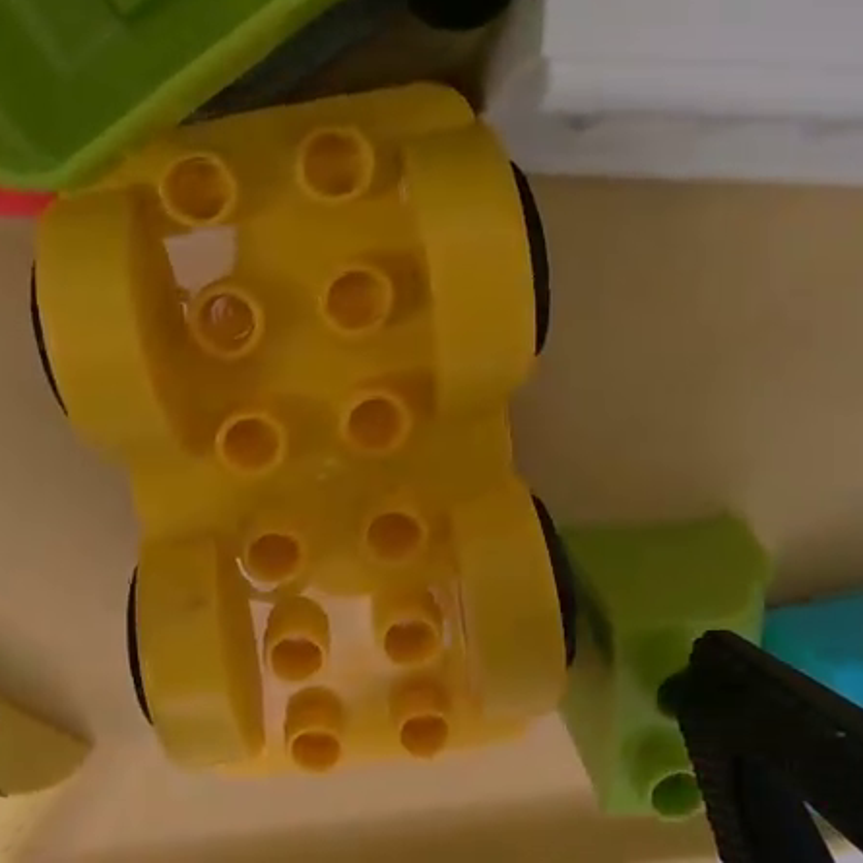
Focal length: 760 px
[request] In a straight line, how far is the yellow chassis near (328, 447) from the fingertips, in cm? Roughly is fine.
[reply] 3
